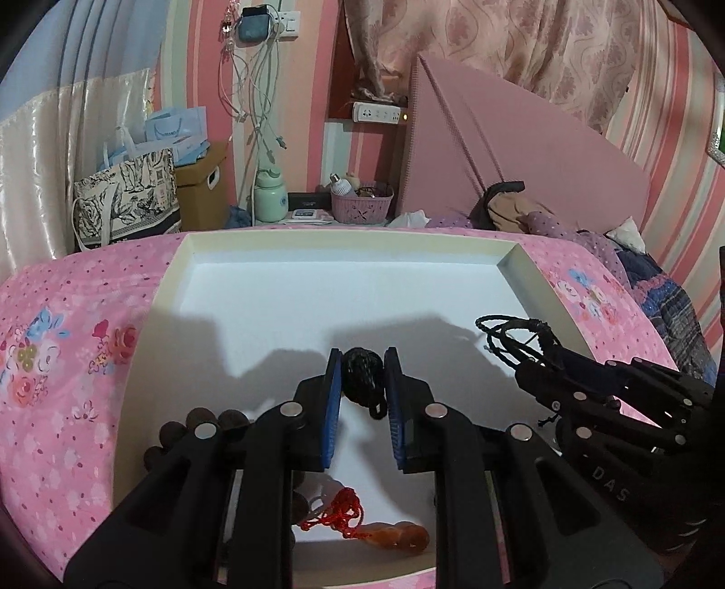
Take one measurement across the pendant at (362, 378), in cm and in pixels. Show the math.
Real size ≈ 2.4 cm
Edges: (361, 347), (364, 407)
Apparent size = √((364 - 361)² + (407 - 347)²) = 60 px
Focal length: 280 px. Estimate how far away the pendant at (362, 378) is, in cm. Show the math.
Distance from the camera = focal length × real size / apparent size = 280 × 2.4 / 60 = 11.2 cm
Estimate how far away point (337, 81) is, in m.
0.656
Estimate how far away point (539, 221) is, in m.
0.729
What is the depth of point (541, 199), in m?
0.929
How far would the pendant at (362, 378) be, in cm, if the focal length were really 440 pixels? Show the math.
Distance from the camera = focal length × real size / apparent size = 440 × 2.4 / 60 = 17.6 cm
